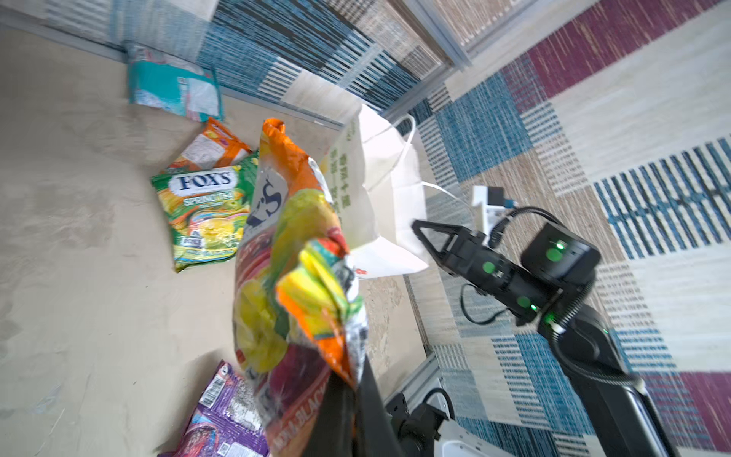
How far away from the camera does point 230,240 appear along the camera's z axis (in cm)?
42.5

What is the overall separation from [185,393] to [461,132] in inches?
32.45

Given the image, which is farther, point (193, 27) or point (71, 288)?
point (193, 27)

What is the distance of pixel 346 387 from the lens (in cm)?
7.5

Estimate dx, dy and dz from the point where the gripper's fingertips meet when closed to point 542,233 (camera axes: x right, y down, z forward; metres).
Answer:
(0.254, -0.036, 0.248)

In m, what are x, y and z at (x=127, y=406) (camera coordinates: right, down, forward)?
(-0.276, 0.212, 0.312)

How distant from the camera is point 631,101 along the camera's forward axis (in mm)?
523

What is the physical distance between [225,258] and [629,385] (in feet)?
1.855

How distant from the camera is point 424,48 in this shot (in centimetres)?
67.5

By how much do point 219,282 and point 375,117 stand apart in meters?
0.373

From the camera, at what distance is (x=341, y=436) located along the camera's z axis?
6.1 centimetres

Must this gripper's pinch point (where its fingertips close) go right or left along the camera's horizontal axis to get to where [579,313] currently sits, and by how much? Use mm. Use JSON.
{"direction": "right", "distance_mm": 290}

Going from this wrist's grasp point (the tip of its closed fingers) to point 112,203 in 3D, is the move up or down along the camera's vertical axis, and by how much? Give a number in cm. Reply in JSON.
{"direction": "up", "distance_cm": 7.5}

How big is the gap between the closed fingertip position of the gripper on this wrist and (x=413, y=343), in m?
0.745

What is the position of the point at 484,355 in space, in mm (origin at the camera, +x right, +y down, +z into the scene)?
(371, 354, 721)

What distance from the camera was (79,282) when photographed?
31.5 centimetres

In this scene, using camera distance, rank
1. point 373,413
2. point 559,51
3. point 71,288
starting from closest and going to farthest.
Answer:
point 373,413 → point 71,288 → point 559,51

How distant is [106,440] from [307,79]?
693 mm

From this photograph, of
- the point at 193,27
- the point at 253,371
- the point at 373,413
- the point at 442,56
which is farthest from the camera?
the point at 442,56

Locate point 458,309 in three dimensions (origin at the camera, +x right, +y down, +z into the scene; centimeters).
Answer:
(31.2, 24.4, 76.4)

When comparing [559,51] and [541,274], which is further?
[559,51]

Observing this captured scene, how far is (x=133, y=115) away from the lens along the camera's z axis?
41.6cm

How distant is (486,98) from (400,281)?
55.0 cm

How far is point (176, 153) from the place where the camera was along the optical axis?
0.445m

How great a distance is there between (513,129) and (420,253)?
1.548ft

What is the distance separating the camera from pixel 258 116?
0.602 metres

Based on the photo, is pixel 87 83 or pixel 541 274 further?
pixel 87 83
